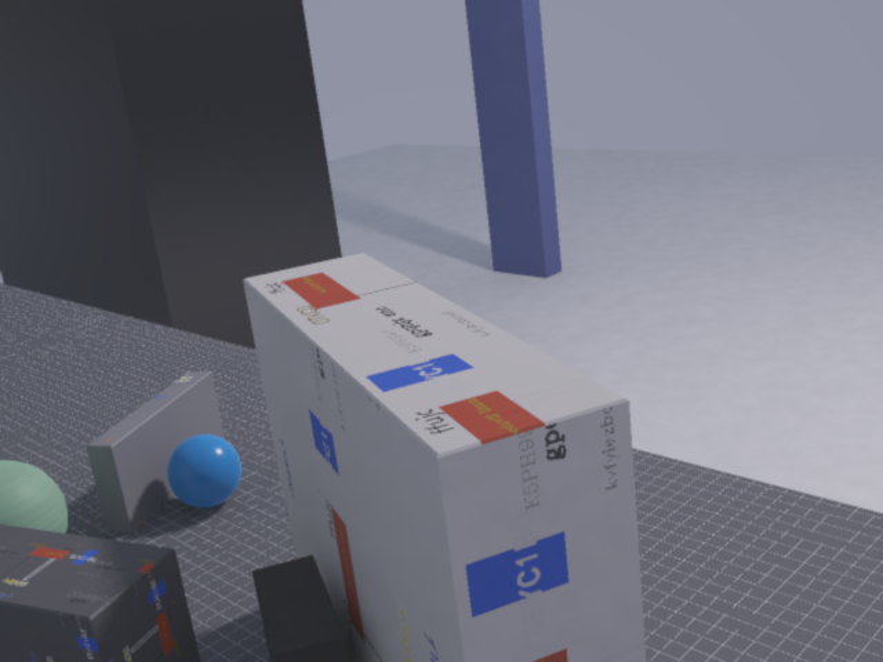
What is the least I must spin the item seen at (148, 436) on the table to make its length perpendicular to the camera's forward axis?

73°.

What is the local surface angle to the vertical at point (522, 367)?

90°.

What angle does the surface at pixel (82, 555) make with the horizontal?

0°.

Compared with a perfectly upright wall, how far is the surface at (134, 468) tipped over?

0°.

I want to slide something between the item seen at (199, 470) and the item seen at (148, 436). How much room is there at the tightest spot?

0.009 m.

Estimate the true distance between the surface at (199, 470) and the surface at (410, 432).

0.344 m.

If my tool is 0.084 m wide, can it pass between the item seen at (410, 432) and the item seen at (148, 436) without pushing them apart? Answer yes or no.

Yes.

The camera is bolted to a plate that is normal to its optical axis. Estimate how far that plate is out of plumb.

19°.

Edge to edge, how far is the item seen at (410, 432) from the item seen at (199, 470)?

0.109 m.

